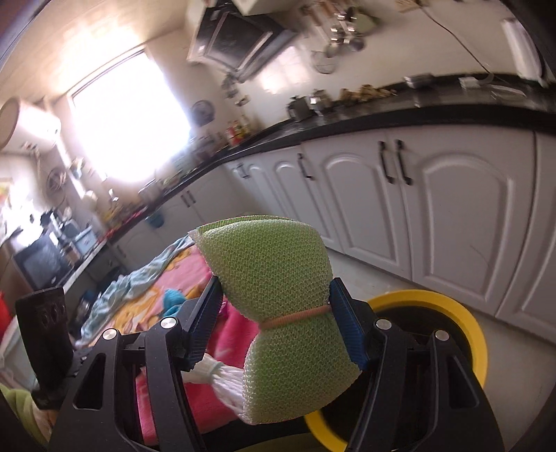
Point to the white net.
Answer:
(226, 379)

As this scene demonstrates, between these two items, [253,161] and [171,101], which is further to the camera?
[171,101]

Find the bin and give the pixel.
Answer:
(466, 333)

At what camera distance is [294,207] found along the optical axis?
1222 mm

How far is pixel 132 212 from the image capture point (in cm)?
192.4

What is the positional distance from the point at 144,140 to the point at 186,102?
0.657 metres

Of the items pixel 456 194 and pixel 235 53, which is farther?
pixel 235 53

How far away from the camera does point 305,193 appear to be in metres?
1.007

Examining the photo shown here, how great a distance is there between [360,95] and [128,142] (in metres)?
2.300

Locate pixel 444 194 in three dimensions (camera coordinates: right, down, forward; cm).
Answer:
(42.2, -8.6, 40.9)

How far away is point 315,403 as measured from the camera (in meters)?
0.086

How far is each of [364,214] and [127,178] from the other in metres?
2.301

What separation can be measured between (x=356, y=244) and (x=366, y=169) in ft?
1.365

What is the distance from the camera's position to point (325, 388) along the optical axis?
91mm

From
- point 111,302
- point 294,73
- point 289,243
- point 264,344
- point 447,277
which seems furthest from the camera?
point 294,73

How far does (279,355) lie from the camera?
0.092 metres

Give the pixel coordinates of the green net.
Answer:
(278,264)

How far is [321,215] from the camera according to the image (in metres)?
1.018

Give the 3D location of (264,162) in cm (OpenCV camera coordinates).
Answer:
(-6.4, -37.0, 115.8)

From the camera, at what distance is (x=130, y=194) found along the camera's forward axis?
1899 mm
